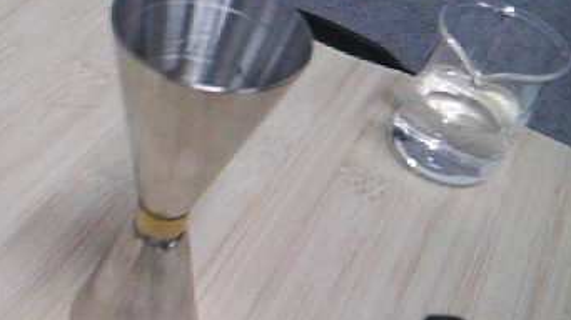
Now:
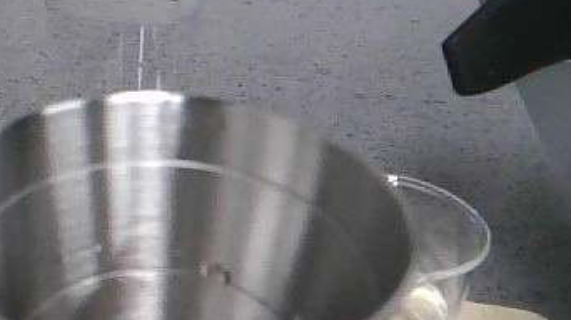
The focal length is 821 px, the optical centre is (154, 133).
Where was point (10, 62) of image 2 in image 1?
out of view
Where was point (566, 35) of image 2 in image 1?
out of view
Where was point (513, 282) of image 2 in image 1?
out of view
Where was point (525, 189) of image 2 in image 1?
out of view
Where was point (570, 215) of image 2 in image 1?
out of view
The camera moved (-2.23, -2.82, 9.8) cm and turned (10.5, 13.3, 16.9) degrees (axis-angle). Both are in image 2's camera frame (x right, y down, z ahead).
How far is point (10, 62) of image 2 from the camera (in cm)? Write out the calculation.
Match in image 1: out of view, so can't triangulate
Depth ≈ 50.5 cm
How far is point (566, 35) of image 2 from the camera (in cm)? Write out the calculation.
Match in image 1: out of view, so can't triangulate
Depth ≈ 27.1 cm
